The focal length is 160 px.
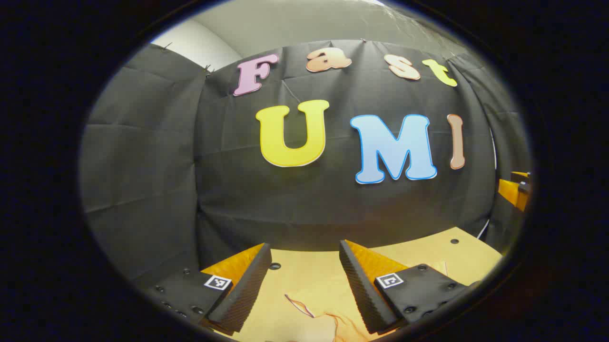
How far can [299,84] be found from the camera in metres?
0.456

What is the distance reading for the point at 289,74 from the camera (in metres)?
0.461

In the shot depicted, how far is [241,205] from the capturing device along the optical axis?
0.518 metres

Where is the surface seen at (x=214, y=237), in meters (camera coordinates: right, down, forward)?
(-0.403, 0.319, 0.541)

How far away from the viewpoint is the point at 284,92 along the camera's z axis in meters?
0.468

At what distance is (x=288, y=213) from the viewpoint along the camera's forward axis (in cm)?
49.3

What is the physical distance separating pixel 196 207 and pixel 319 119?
0.654 metres

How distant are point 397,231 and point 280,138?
1.838 feet

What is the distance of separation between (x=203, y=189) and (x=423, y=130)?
2.945ft

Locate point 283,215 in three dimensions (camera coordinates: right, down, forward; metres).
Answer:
(-0.073, 0.156, 0.496)

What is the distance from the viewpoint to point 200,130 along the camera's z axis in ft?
1.680

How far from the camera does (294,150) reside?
1.553ft

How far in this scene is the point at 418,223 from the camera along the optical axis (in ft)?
1.448

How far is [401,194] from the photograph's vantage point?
17.18 inches

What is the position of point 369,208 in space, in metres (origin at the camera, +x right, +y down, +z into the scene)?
(0.213, 0.123, 0.454)

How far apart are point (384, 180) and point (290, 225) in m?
0.355

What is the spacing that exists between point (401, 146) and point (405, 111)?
15.7 centimetres

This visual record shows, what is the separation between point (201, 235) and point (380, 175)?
79.8 centimetres
